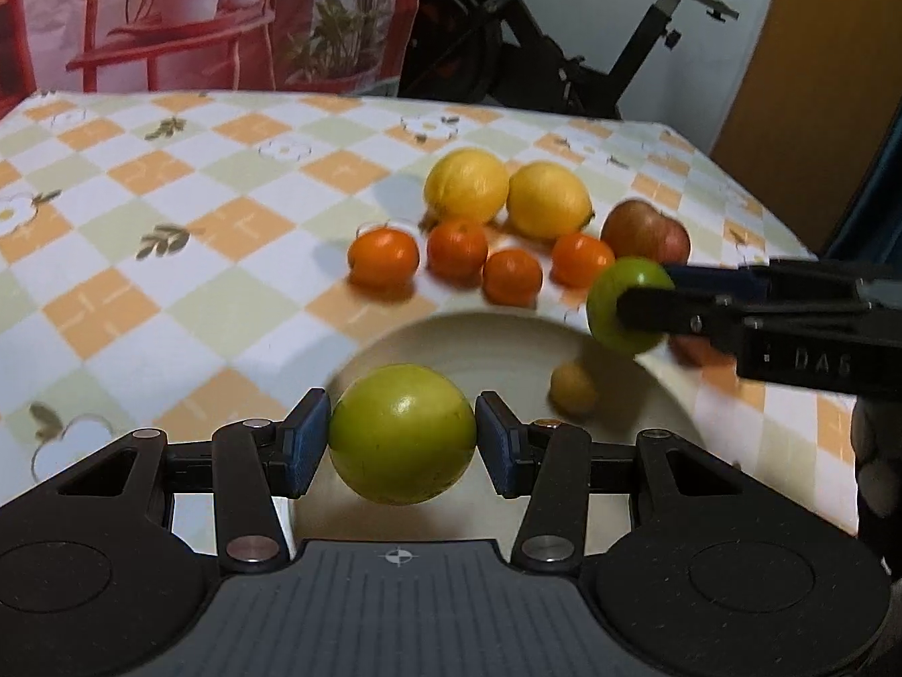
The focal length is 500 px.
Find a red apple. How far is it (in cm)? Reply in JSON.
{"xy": [644, 235], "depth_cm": 30.2}
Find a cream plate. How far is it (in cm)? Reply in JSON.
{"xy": [478, 345], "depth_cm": 25.7}
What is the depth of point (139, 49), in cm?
72.7
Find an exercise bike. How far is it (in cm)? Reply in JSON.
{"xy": [528, 70], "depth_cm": 127.9}
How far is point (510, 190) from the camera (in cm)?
34.8
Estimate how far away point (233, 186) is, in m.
0.358
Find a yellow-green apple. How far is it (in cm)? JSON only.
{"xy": [403, 442], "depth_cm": 13.1}
